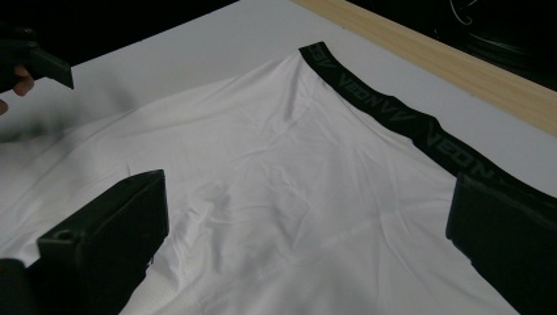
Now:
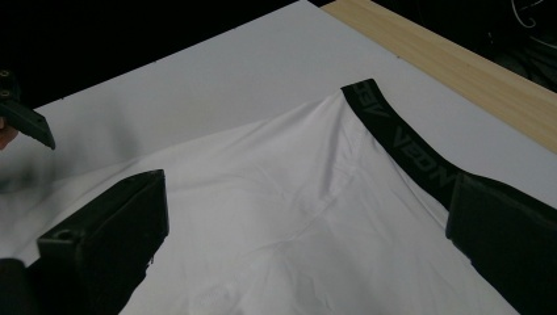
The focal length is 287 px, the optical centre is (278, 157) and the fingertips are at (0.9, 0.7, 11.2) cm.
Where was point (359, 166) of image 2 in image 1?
[313, 100]
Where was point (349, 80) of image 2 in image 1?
[304, 43]
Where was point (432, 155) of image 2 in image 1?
[367, 89]
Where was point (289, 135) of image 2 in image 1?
[259, 84]
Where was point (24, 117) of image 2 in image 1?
[52, 60]
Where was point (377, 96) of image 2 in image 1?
[326, 54]
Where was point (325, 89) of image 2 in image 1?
[286, 52]
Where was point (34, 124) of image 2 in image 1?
[60, 65]
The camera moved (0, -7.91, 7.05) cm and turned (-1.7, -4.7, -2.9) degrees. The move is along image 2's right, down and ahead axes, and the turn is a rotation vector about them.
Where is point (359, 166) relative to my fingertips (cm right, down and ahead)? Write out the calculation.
Same point in image 1: (313, 100)
Lens distortion: small
Corrected for the turn = (313, 100) rotated by (1.7, 4.7, 2.9) degrees = (341, 93)
Shift in y = 93 - 166 = -73 px
Pixels from centre = 93 - 157 = -64 px
Depth = (focal length * move down - pixels from centre * move ahead) / shift = (287 * (-7.91) - (-64) * 7.05) / (-73) = (-2270.17 - (-451.2)) / (-73) = -1818.97 / (-73) = 24.9 cm
Right of the camera = (x - centre x) * depth / focal length = (359 - 278) * 24.9 / 287 = 7.0 cm
Down from the camera = (y - centre y) * depth / focal length = (166 - 157) * 24.9 / 287 = 0.8 cm
From the fingertips = (right, down, depth) - fingertips = (7.0, 0.8, 24.9) - (0.9, 0.7, 11.2) = (6.1, 0.1, 13.7) cm
Between the fingers? no
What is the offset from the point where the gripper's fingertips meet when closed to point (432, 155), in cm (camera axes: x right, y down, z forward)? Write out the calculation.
Same point in image 1: (367, 89)
Lens distortion: small
Corrected for the turn = (367, 89) rotated by (1.7, 4.7, 2.9) degrees = (398, 83)
Shift in y = 83 - 155 = -72 px
Pixels from centre = 83 - 157 = -74 px
Depth = (focal length * move down - pixels from centre * move ahead) / shift = (287 * (-7.91) - (-74) * 7.05) / (-72) = (-2270.17 - (-521.7)) / (-72) = -1748.47 / (-72) = 24.3 cm
Right of the camera ~ 13.2 cm
Down from the camera ~ -0.2 cm
From the fingertips = (right, down, depth) - fingertips = (13.2, -0.2, 24.3) - (0.9, 0.7, 11.2) = (12.3, -0.9, 13.1) cm
Between the fingers? no
